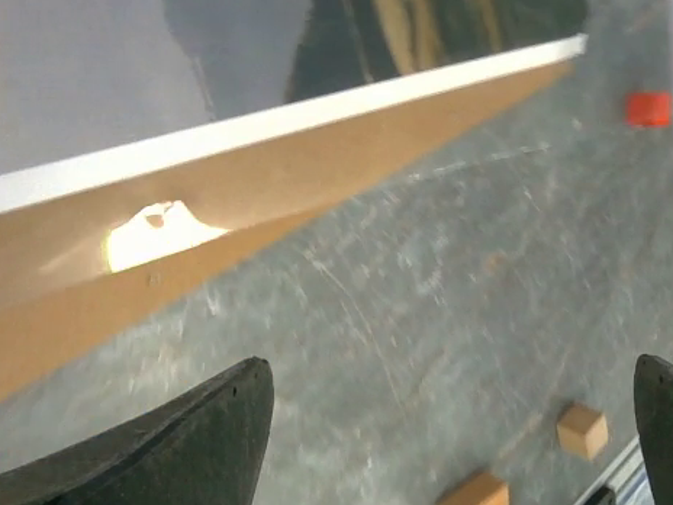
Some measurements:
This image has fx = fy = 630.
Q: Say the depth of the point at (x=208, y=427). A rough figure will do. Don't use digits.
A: five inches
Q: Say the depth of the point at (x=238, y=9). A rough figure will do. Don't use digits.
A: eleven inches
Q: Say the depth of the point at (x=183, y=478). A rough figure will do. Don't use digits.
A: four inches
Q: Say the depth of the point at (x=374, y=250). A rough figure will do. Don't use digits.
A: fourteen inches
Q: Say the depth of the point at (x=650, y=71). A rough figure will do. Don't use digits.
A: nineteen inches
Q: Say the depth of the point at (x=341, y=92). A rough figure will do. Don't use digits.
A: thirteen inches
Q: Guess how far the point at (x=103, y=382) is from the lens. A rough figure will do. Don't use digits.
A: eleven inches
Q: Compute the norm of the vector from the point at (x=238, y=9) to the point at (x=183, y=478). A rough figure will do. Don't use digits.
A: nine inches
